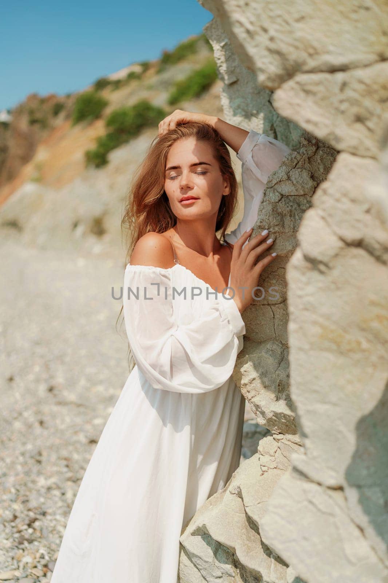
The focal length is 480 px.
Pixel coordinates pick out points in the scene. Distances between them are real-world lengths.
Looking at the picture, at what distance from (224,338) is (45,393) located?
14.1 ft

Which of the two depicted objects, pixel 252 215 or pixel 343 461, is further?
pixel 252 215

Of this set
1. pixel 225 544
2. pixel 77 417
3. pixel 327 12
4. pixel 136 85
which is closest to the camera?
pixel 327 12

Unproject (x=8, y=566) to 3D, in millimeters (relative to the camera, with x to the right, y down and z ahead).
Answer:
(-1121, 1654, 2918)

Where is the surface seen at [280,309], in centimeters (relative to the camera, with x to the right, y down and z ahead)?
(40, 8, 223)

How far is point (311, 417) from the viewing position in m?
1.42

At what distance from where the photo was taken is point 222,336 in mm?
2027

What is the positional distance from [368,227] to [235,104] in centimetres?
211

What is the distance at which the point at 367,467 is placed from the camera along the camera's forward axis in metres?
1.37

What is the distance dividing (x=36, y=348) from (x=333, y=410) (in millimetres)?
6620

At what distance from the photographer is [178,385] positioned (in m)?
2.03

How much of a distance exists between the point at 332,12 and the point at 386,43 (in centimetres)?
17

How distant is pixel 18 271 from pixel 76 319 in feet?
15.6

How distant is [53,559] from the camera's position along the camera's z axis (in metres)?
3.06

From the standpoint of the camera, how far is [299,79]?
4.42 feet

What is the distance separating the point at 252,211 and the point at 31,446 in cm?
332

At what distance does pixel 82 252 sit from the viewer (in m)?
13.7

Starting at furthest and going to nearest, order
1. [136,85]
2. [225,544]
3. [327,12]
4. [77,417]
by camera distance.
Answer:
[136,85] → [77,417] → [225,544] → [327,12]

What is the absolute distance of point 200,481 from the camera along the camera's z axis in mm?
2305

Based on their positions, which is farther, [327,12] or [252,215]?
[252,215]

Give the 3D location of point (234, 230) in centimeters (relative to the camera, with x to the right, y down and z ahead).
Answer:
(22, -32, 258)

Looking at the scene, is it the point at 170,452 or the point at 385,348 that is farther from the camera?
the point at 170,452

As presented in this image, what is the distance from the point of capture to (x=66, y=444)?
179 inches
